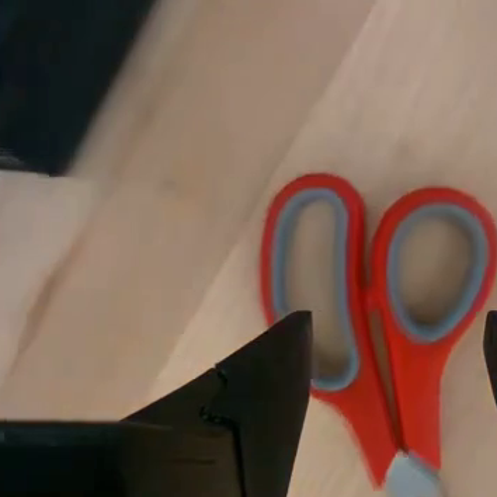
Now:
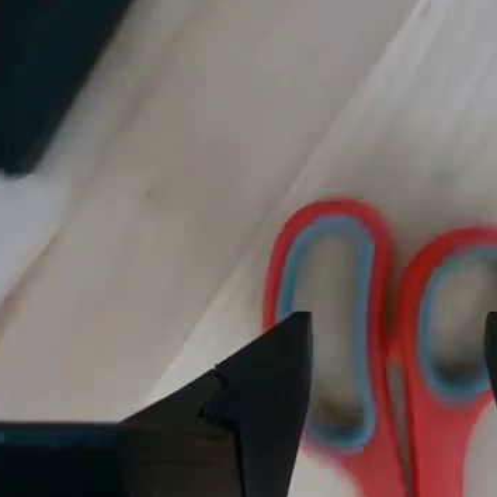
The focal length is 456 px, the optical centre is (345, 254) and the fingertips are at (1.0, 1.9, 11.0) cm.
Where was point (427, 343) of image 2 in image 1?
[399, 292]
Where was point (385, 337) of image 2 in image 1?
[362, 289]
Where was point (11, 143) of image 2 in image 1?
[51, 147]
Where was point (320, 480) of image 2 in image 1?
[314, 418]
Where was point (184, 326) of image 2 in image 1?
[195, 295]
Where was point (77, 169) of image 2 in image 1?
[102, 168]
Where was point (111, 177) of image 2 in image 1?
[130, 173]
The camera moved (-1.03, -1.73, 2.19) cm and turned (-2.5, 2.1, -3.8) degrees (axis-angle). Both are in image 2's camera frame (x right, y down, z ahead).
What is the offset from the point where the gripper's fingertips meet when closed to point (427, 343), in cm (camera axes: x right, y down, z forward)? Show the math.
Same point in image 1: (399, 292)
Lens distortion: small
Corrected for the turn = (399, 292) rotated by (2.5, -2.1, 3.8) degrees = (380, 275)
Shift in y = 275 − 343 = -68 px
Pixels from centre = 275 − 254 = 21 px
Depth = (focal length × move down − pixels from centre × move ahead) ÷ shift = (456 × (-1.73) − 21 × 2.19) ÷ (-68) = (-788.88 − 45.99) ÷ (-68) = -834.87 ÷ (-68) = 12.3 cm
Right of the camera = (x − centre x) × depth ÷ focal length = (427 − 345) × 12.3 ÷ 456 = 2.2 cm
Down from the camera = (y − centre y) × depth ÷ focal length = (343 − 254) × 12.3 ÷ 456 = 2.4 cm
From the fingertips = (right, down, depth) − fingertips = (2.2, 2.4, 12.3) − (1.0, 1.9, 11.0) = (1.2, 0.5, 1.3) cm
Between the fingers? maybe
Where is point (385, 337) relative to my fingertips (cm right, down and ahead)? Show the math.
Same point in image 1: (362, 289)
Lens distortion: small
Corrected for the turn = (362, 289) rotated by (2.5, -2.1, 3.8) degrees = (344, 270)
Shift in y = 270 − 337 = -67 px
Pixels from centre = 270 − 254 = 16 px
Depth = (focal length × move down − pixels from centre × move ahead) ÷ shift = (456 × (-1.73) − 16 × 2.19) ÷ (-67) = (-788.88 − 35.04) ÷ (-67) = -823.92 ÷ (-67) = 12.3 cm
Right of the camera = (x − centre x) × depth ÷ focal length = (385 − 345) × 12.3 ÷ 456 = 1.1 cm
Down from the camera = (y − centre y) × depth ÷ focal length = (337 − 254) × 12.3 ÷ 456 = 2.2 cm
From the fingertips = (right, down, depth) − fingertips = (1.1, 2.2, 12.3) − (1.0, 1.9, 11.0) = (0.1, 0.3, 1.3) cm
Between the fingers? maybe
